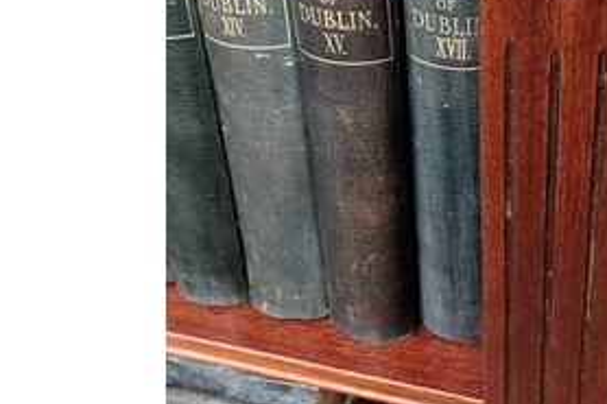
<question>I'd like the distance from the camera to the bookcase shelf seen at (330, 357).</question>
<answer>76.1cm.</answer>
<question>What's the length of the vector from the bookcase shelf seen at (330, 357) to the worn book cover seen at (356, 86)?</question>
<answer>15.6cm.</answer>
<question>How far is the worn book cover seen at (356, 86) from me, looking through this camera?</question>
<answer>68.7cm.</answer>
